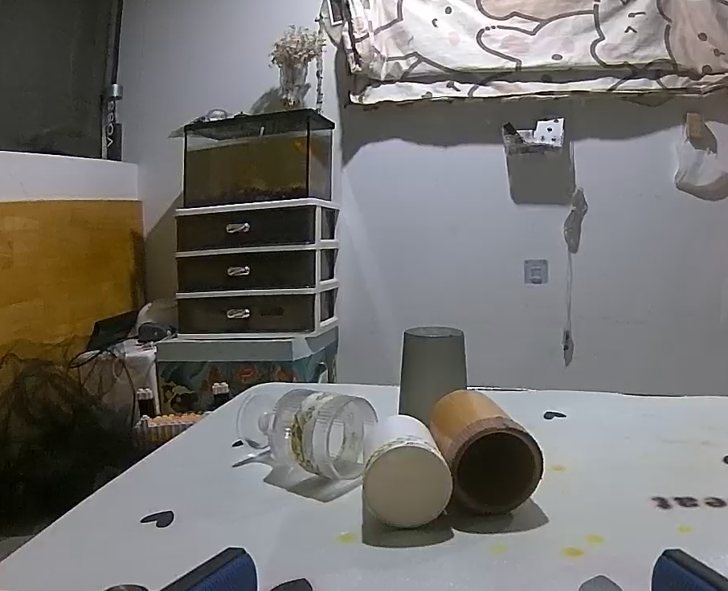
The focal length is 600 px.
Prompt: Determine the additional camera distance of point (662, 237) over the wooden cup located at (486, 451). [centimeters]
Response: 78.1 cm.

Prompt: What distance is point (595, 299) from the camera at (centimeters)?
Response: 128.3 cm.

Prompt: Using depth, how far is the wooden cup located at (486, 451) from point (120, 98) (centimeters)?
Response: 145.2 cm.

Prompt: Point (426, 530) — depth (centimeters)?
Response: 39.7 cm.

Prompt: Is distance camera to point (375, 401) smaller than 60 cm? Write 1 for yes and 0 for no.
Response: 0

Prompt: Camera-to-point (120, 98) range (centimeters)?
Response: 148.2 cm.

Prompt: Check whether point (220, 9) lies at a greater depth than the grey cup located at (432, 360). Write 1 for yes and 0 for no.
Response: 1

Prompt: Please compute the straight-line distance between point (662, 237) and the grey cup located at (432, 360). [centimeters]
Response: 92.1 cm.

